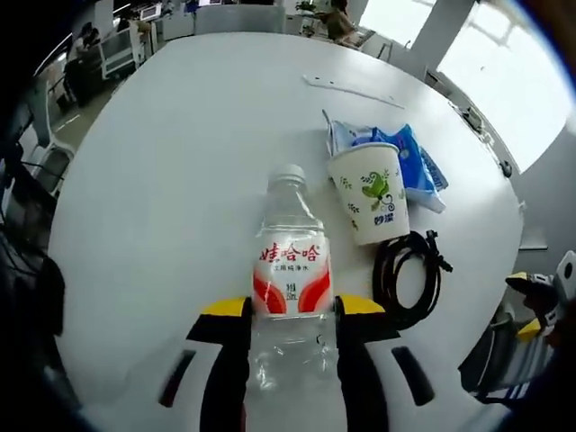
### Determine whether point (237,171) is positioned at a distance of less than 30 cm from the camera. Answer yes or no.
Yes

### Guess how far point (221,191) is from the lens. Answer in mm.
Around 174 mm.

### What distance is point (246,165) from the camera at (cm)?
I'd estimate 19.3 cm.

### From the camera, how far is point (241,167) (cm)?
Maybe 19.1 cm.

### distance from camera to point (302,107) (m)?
That's 0.265 m.

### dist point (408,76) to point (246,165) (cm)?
I'd say 117.3 cm.

